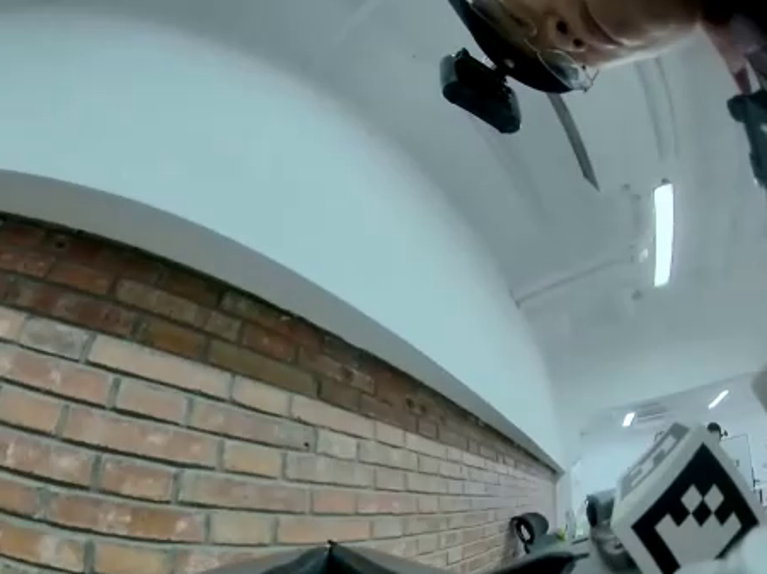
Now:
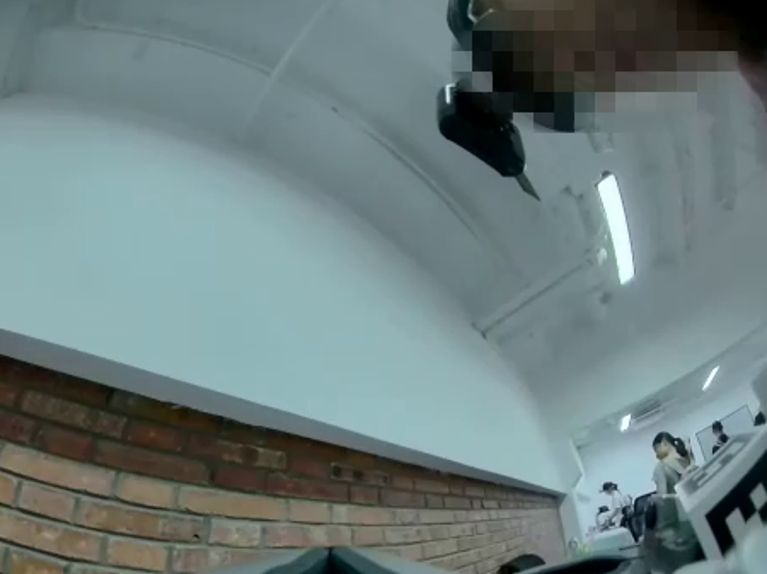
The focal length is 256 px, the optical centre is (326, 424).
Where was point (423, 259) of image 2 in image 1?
[472, 220]
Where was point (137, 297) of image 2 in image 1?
[269, 199]
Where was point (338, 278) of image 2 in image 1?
[415, 224]
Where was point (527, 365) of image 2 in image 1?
[548, 343]
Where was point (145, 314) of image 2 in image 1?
[280, 217]
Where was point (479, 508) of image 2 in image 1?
[502, 462]
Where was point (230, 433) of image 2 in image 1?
[332, 352]
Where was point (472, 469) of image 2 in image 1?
[507, 424]
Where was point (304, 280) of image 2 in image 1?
[392, 220]
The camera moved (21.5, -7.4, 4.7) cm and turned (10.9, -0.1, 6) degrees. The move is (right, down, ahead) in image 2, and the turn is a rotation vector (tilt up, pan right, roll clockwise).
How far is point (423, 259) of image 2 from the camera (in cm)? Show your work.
Same point in image 1: (472, 220)
Lens distortion: too large to triangulate
Depth by eye ≈ 179.1 cm
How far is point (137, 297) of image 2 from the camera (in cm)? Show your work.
Same point in image 1: (269, 199)
Lens distortion: too large to triangulate
Depth by eye ≈ 39.0 cm
